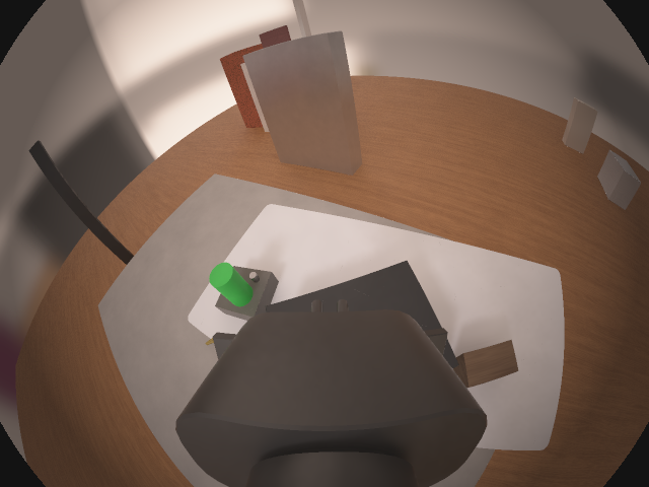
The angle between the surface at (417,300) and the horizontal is 0°.
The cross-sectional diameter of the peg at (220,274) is 0.038 m.
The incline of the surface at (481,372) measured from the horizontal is 0°.
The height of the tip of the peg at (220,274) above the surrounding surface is 0.061 m.
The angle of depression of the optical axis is 50°.
